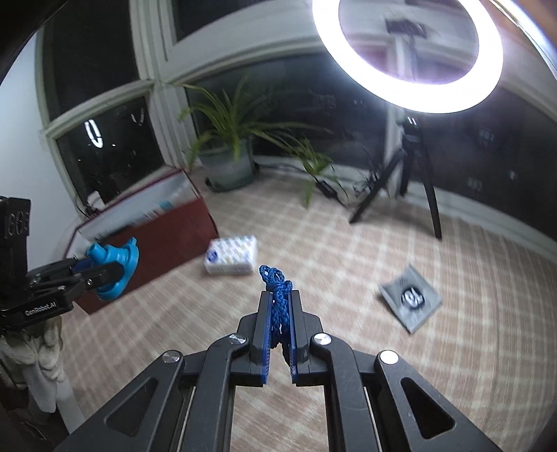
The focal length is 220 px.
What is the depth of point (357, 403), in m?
0.04
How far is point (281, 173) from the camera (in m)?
0.55
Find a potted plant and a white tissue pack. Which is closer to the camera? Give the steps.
Potted plant: at (223, 148), depth ≈ 42.9 cm
White tissue pack: at (230, 255), depth ≈ 30.6 cm
Depths: 30.6 < 42.9
Closer: white tissue pack
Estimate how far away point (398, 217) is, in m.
0.36
